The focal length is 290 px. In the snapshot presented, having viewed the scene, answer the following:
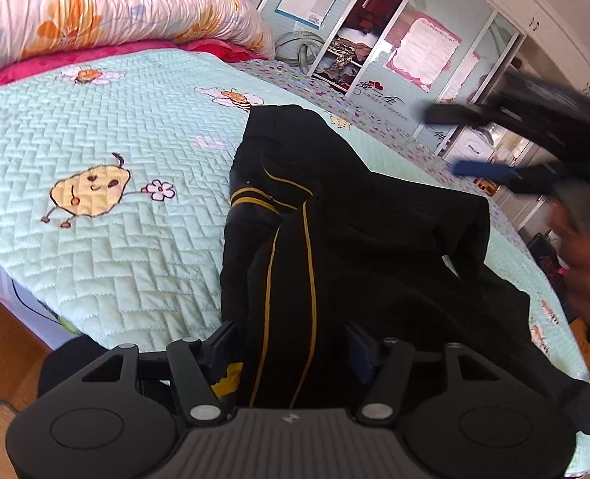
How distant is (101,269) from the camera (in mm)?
169

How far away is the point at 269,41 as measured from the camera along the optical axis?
1241mm

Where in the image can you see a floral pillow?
(99, 26)

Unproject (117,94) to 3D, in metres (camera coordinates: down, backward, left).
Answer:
(-0.247, -0.371, 0.291)

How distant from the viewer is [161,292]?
0.183 meters

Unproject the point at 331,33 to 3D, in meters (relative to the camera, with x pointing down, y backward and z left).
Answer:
(-1.721, -1.957, -0.309)

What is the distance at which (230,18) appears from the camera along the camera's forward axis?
0.792 metres

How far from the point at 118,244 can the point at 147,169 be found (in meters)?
0.116

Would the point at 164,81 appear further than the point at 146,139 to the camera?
Yes

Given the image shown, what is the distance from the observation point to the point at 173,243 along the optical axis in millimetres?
222

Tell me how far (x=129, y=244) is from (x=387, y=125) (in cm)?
141.7

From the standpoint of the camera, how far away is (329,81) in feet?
7.404

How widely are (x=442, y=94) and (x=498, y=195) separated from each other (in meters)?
1.681

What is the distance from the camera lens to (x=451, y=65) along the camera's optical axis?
186.2 cm

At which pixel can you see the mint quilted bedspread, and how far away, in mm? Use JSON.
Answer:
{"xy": [99, 195], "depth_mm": 218}

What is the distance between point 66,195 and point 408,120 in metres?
2.554

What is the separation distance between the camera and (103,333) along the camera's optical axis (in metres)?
0.135

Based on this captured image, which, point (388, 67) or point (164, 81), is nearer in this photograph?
point (164, 81)

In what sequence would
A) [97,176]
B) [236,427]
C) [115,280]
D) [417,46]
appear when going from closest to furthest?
[236,427], [115,280], [97,176], [417,46]
